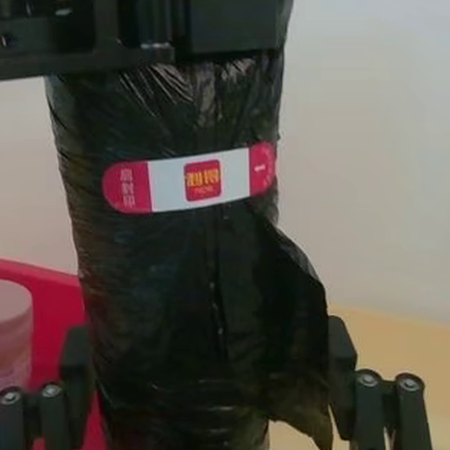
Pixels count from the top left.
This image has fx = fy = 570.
the red-and-white sticker at x=182, y=184 estimated length	3.4 centimetres.
direct distance the garbage bag at x=207, y=303–the red-and-white sticker at x=182, y=184	2.7 centimetres.
